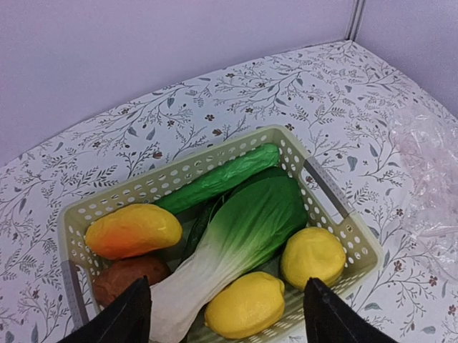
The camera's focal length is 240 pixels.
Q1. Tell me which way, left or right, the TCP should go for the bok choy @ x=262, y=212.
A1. right

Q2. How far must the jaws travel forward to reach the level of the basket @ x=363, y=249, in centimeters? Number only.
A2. 9.6

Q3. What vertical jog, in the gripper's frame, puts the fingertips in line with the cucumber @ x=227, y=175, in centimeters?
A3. 4.4 down

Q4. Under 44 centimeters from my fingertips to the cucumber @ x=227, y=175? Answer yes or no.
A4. yes

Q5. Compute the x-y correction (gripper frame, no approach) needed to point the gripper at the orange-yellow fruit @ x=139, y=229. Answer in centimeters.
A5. 9.1 left, then 7.0 down

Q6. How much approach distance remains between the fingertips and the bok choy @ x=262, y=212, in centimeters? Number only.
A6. 14.3

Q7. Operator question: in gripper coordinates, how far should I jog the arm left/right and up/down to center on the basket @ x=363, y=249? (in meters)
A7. 0.139 right, then 0.081 down

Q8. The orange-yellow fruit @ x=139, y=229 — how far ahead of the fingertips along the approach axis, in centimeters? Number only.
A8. 12.2

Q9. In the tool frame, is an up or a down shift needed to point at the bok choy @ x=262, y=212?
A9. down

